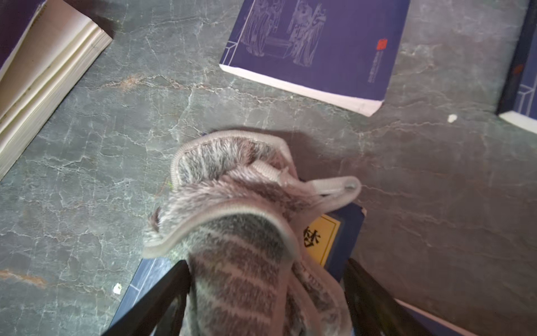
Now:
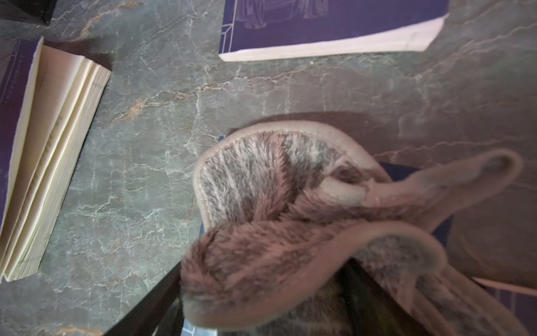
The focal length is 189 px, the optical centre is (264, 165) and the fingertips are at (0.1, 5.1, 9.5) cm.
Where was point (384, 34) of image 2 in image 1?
[344, 97]
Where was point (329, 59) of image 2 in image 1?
[305, 99]
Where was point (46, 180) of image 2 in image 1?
[18, 121]
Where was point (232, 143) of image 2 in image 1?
[210, 141]
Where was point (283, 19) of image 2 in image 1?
[278, 57]
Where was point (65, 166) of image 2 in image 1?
[40, 113]
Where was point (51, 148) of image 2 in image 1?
[31, 92]
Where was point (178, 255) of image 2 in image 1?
[139, 224]
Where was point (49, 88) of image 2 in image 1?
[42, 33]
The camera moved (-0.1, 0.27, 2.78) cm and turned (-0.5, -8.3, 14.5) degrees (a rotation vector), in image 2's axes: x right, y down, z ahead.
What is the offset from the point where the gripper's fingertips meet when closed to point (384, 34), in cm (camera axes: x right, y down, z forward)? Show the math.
Same point in image 1: (344, 97)
Lens distortion: small, but non-square pixels can throw off triangulation
Depth by eye ≈ 10.3 cm
Right of the camera ≈ 6.6 cm
Down from the camera ≈ -6.7 cm
Offset = (right, down, depth) − fingertips = (6.6, -6.7, 10.3) − (0.1, 5.1, 9.5) = (6.5, -11.8, 0.8) cm
Between the fingers? no
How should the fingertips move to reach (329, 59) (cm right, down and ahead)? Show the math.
Same point in image 1: (305, 99)
Lens distortion: small, but non-square pixels can throw off triangulation
Depth by eye ≈ 12.7 cm
Right of the camera ≈ 4.4 cm
Down from the camera ≈ -6.6 cm
Offset = (right, down, depth) − fingertips = (4.4, -6.6, 12.7) − (0.1, 5.1, 9.5) = (4.3, -11.7, 3.2) cm
Between the fingers? no
